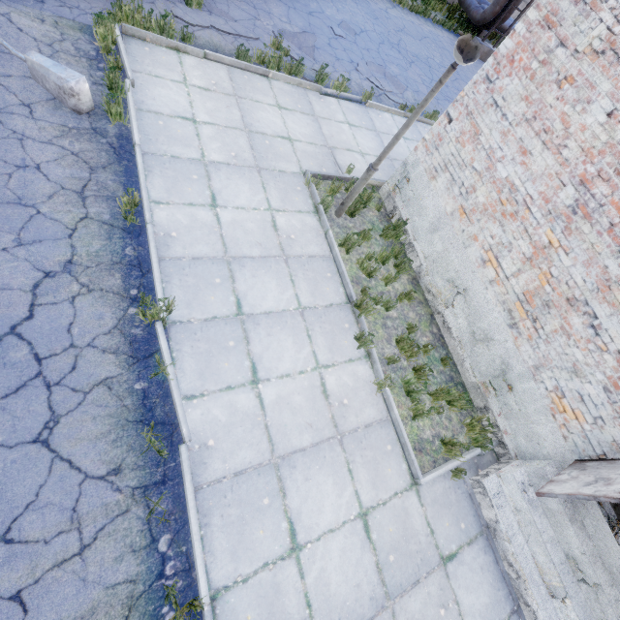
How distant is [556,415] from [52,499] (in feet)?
21.1

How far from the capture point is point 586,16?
3.96 metres

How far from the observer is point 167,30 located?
612cm

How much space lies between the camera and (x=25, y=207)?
12.9ft

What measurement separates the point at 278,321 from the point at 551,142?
469 centimetres

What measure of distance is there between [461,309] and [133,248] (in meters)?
5.61

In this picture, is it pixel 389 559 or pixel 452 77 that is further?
pixel 452 77

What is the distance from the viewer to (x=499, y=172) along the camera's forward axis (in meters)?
5.05

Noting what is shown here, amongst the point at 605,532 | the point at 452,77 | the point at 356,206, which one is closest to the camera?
the point at 605,532

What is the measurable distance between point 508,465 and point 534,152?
4.95m

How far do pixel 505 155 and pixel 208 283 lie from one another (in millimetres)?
5062

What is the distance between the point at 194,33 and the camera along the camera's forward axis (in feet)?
22.6

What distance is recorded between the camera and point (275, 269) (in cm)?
517

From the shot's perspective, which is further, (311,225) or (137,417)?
(311,225)

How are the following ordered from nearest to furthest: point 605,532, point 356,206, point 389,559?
point 389,559
point 605,532
point 356,206

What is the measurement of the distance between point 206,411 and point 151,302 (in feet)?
5.06

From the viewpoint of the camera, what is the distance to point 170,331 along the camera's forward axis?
404cm

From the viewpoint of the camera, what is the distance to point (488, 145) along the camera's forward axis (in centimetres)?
515

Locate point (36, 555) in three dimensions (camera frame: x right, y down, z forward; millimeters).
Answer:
(-2438, 2188, 2762)

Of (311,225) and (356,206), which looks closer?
(311,225)

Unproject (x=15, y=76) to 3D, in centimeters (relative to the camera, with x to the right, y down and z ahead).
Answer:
(-438, -348, 461)

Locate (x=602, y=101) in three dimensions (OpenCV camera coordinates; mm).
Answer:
(3691, -2639, 3918)

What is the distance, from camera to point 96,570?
2881 millimetres
